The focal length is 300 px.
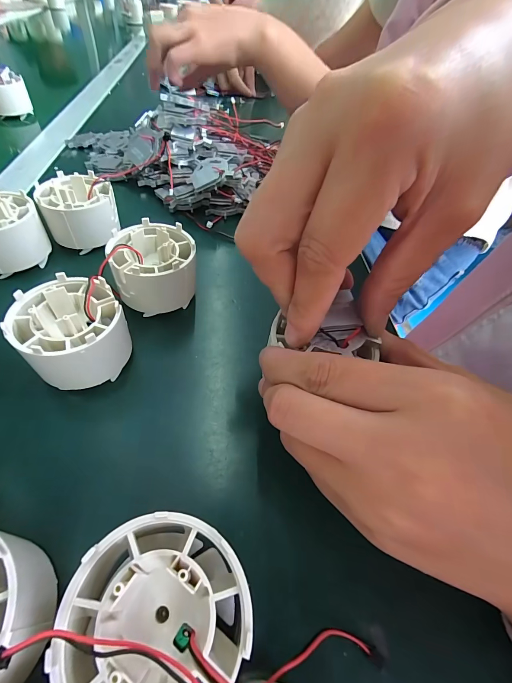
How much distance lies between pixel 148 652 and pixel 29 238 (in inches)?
9.05

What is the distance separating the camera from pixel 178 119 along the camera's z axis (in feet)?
0.90

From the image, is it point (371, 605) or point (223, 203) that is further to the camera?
point (223, 203)

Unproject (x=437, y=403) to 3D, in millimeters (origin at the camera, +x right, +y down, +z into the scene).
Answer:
(50, 18, 89)

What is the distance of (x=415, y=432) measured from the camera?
0.09 meters

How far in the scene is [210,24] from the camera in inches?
12.44

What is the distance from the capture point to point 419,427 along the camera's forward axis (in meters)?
0.09

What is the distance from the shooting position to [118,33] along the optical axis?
6.276 feet

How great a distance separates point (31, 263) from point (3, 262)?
0.63 inches

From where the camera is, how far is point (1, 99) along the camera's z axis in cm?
38.4

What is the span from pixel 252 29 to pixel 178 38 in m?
0.07

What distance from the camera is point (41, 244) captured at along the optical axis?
202mm

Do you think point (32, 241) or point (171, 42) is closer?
point (32, 241)

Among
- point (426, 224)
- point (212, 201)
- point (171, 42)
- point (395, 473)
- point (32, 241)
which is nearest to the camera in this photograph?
point (395, 473)

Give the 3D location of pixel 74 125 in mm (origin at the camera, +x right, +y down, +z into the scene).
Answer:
(-238, -278, 389)

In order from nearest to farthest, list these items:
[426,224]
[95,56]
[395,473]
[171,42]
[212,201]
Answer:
[395,473] → [426,224] → [212,201] → [171,42] → [95,56]

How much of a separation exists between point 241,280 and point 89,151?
284 mm

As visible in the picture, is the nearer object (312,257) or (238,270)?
(312,257)

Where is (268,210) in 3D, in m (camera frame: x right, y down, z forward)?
(0.003, -0.042, 0.103)

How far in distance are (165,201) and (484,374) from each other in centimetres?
28.0

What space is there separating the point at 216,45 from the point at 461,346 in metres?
0.36

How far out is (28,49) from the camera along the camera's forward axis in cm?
161.0

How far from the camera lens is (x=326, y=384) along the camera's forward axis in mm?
108
